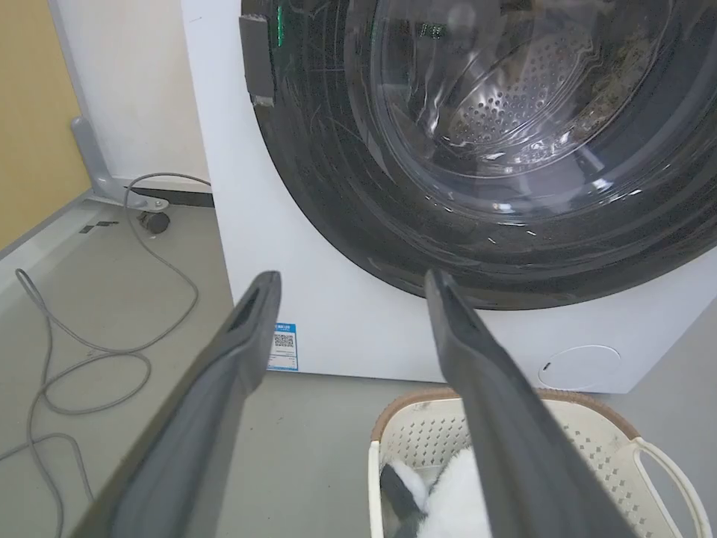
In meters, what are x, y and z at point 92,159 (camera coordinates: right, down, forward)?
(-0.667, -0.275, 0.892)

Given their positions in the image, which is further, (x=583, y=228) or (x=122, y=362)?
(x=122, y=362)

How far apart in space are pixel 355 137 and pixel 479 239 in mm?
173

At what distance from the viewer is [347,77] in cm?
30.4

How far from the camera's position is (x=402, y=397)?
0.418 metres

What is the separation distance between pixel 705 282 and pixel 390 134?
16.94 inches

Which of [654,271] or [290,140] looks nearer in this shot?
[290,140]

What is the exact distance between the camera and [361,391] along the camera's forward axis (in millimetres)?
594

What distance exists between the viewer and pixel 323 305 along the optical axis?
1.592 ft

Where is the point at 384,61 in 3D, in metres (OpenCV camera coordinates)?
(0.023, -0.183, 0.315)

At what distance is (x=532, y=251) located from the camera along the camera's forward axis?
0.394 metres

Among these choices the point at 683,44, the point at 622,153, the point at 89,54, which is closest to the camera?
the point at 683,44

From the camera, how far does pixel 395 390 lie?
59.4 cm

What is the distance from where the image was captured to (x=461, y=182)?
1.316 ft

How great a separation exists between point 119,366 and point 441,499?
0.555 meters

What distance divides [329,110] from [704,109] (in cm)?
35.0

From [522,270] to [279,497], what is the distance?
0.418m

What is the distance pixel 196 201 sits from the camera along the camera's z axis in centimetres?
101.3

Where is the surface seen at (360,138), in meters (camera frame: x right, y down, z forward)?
(0.002, -0.122, 0.338)

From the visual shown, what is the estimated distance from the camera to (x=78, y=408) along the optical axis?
557 millimetres

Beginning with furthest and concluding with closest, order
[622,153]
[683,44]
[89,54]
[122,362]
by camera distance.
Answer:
[89,54] → [122,362] → [622,153] → [683,44]

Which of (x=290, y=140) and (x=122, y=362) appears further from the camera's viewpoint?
(x=122, y=362)

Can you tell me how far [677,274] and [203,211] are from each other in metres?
1.027
